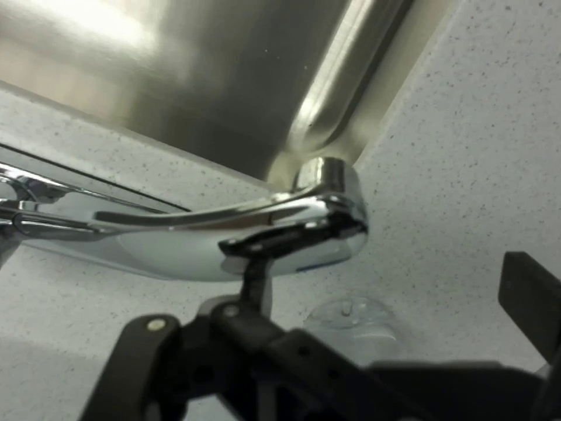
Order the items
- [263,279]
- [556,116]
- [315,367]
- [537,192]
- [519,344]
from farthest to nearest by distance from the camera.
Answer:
1. [519,344]
2. [537,192]
3. [556,116]
4. [263,279]
5. [315,367]

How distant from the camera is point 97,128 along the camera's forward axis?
0.26 metres

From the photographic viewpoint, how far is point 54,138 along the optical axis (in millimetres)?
265

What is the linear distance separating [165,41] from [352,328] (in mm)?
285

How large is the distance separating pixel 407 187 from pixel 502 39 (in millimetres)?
101

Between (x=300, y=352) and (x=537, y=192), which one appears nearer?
(x=300, y=352)

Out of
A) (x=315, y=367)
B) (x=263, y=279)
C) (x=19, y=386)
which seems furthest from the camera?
(x=19, y=386)

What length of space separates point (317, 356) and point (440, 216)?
23.0cm

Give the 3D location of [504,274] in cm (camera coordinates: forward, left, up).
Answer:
(15.3, -8.2, -2.3)

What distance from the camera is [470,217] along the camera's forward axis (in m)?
0.29

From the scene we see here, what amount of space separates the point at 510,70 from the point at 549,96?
0.100 ft

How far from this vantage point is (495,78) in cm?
24.0

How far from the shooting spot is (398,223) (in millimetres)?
297

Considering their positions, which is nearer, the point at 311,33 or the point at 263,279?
the point at 263,279

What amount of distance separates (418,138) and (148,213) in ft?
0.58

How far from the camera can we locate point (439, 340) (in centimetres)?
36.4

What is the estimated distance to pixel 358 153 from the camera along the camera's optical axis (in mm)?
280

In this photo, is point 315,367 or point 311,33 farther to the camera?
point 311,33

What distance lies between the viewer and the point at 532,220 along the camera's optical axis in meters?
0.29

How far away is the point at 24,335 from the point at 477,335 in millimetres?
376

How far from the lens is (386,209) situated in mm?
291

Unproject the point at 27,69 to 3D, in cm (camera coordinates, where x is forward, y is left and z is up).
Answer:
(35.0, 20.0, 11.2)

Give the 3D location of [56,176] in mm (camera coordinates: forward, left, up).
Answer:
(272, 138, 21)
